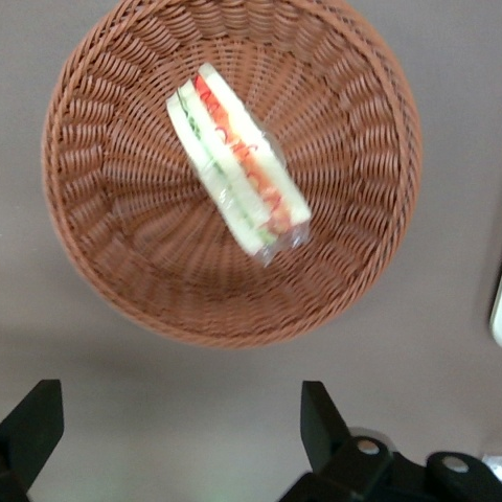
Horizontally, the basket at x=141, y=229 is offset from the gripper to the left.
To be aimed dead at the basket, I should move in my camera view up.
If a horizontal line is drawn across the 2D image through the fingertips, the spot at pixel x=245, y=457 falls below it.
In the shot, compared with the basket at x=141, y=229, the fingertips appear lower.
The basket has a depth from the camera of 0.373 m.
